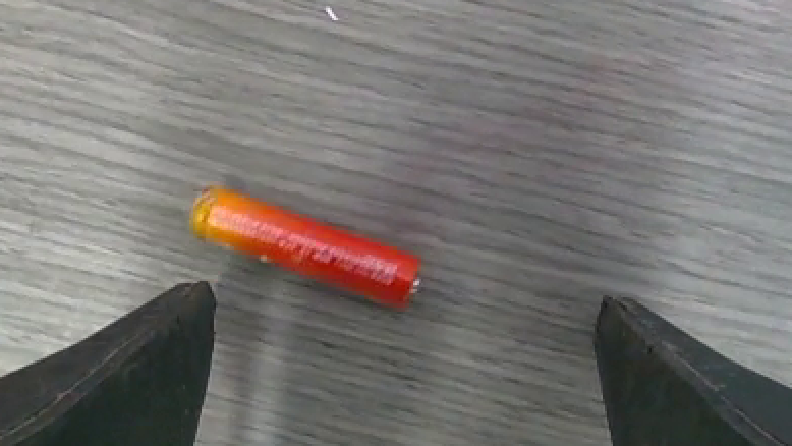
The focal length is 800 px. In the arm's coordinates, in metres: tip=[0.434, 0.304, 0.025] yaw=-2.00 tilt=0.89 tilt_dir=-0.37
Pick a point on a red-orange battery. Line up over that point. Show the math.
Red-orange battery: at (231, 218)
Where the gripper would land: (401, 309)
Offset right in the picture ≈ -0.033 m
Offset up in the picture ≈ 0.016 m
Picture right, in the arm's axes = (cos(yaw), sin(yaw)) = (cos(-2.00), sin(-2.00)) = (-0.416, -0.909)
Picture up, in the arm's axes = (-sin(yaw), cos(yaw)) = (0.909, -0.416)
Move = offset right × picture right + offset up × picture up = -0.033 × (-0.416, -0.909) + 0.016 × (0.909, -0.416) = (0.028, 0.023) m
Goal = tip + move = (0.434, 0.304) + (0.028, 0.023) = (0.462, 0.327) m
Distance to move = √(0.028² + 0.023²) = 0.036 m
Lined up before the move (within 0.02 m)? 0.036 ≥ 0.02, so no
